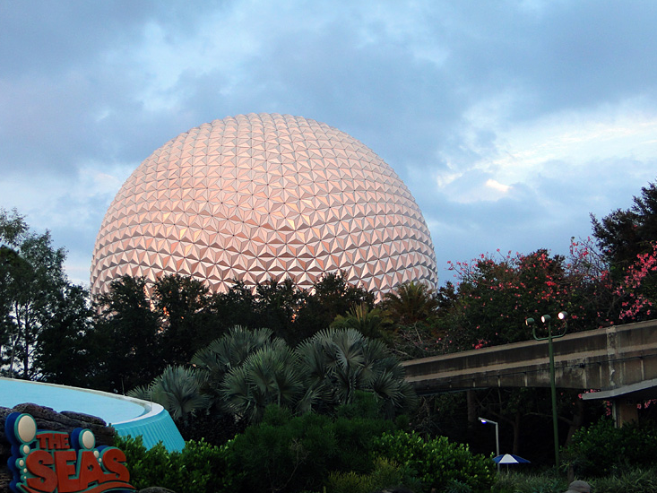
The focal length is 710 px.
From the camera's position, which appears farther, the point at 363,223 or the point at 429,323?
the point at 363,223

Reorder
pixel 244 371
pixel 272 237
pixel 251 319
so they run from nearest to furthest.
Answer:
pixel 244 371
pixel 251 319
pixel 272 237

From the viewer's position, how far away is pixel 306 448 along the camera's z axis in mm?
13936

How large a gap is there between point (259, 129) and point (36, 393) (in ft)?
105

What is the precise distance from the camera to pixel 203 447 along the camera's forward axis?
1410cm

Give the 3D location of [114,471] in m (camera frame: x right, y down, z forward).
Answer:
(-2.50, 2.63, 8.28)

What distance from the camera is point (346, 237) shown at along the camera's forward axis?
41.6 m

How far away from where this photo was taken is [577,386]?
68.3 ft

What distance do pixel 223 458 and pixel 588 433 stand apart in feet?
35.5

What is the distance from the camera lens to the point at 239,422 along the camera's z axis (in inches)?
825

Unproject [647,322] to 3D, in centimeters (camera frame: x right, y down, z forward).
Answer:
(887, 211, 1965)

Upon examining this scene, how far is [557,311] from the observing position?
27.1m

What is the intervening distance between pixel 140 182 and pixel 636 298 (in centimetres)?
3120

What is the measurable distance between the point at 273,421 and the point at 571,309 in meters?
15.6

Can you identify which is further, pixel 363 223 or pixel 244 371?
pixel 363 223

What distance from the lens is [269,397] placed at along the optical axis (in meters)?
19.6

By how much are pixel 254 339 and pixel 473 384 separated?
764 centimetres

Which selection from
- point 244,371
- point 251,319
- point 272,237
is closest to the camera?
point 244,371

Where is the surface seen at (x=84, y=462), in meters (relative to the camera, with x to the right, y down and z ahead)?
(-2.72, 2.41, 7.90)

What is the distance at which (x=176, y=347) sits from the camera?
3845 centimetres

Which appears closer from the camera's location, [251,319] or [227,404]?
[227,404]

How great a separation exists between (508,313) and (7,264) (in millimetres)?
23688

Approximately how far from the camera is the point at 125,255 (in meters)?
42.7
